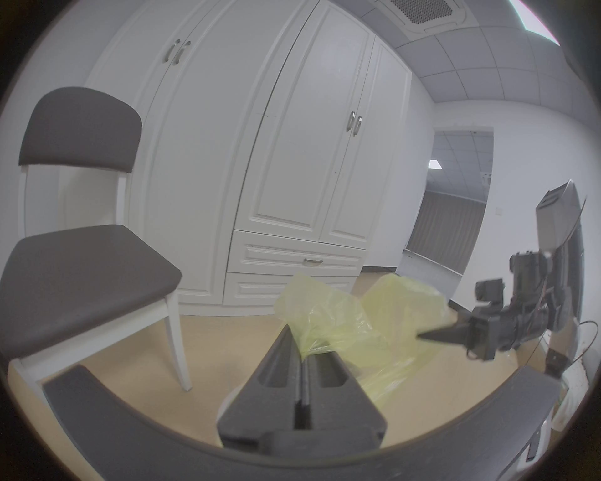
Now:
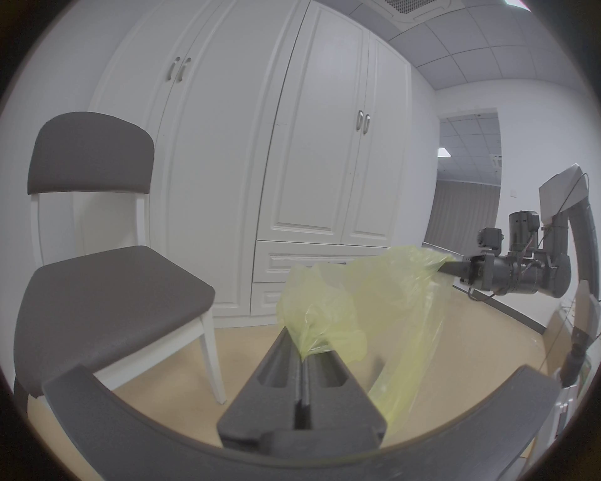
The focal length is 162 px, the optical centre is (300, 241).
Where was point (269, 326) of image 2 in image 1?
[242, 317]
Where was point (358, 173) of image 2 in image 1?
[343, 173]
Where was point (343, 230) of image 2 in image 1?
[323, 228]
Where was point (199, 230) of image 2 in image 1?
[177, 214]
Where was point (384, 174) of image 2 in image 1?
[370, 177]
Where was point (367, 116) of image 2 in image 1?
[359, 118]
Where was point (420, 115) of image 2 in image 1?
[415, 125]
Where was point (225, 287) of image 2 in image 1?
[198, 274]
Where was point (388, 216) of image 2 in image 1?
[370, 219]
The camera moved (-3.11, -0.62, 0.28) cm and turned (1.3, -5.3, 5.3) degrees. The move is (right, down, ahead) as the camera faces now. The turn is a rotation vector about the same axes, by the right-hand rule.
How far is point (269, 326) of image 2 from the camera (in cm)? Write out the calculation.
Same point in image 1: (242, 317)
Lens distortion: too large to triangulate
Depth ≈ 75.4 cm
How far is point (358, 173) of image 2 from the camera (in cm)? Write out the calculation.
Same point in image 1: (343, 173)
Lens distortion: small
Corrected for the turn = (343, 173) rotated by (-1.3, 5.3, -5.3) degrees = (352, 171)
Shift in x = 352 − 358 = -6 px, too small to triangulate
Depth ≈ 70.2 cm
